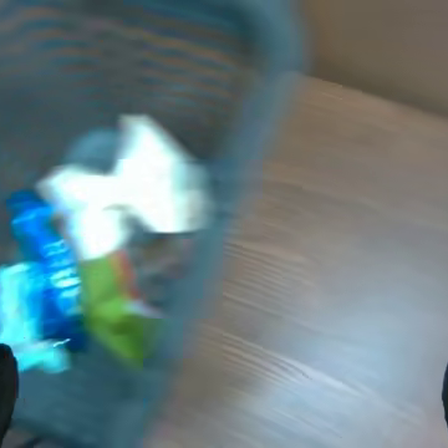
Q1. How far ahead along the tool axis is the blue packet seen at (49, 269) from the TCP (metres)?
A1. 0.309 metres more.

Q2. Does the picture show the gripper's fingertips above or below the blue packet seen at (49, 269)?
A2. In the picture, the gripper's fingertips are below the blue packet seen at (49, 269).

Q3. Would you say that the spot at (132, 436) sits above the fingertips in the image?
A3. No.

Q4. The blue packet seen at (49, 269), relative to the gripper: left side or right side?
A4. Going by the photo, left.

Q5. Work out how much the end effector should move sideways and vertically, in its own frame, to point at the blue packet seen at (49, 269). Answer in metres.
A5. The gripper should go 0.193 metres to the left and 0.169 metres down.

